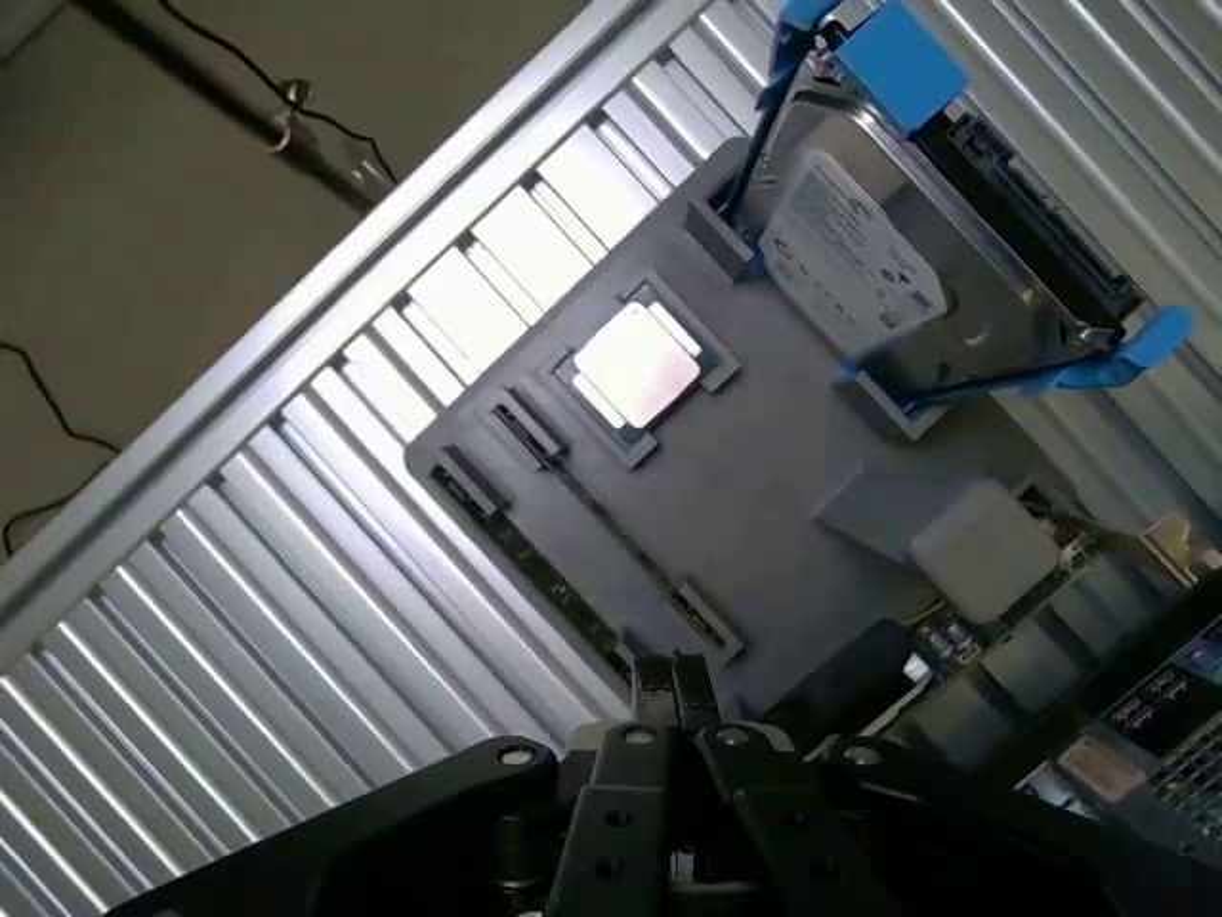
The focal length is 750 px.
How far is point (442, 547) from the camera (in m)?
0.341
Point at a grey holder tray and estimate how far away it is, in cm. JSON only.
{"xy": [764, 495], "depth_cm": 32.2}
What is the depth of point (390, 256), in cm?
34.0
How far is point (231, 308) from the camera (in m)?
1.194
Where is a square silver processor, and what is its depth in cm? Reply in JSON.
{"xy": [638, 365], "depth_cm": 31.0}
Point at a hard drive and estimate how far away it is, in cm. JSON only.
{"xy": [860, 249], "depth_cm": 22.6}
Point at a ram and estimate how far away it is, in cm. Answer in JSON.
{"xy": [522, 551], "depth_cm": 31.5}
